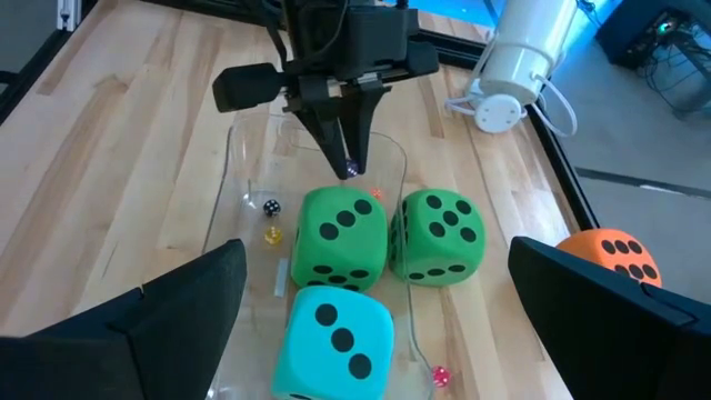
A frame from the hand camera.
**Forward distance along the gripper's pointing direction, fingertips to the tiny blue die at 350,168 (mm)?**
Estimated 212 millimetres.

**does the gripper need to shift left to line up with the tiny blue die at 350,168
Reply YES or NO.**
YES

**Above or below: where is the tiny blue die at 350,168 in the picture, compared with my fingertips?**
In the picture, the tiny blue die at 350,168 is above the fingertips.

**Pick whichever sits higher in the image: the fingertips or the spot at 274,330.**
The fingertips are higher in the image.

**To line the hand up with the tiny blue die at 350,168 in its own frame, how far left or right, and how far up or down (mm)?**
You'd move 13 millimetres left and 30 millimetres down.

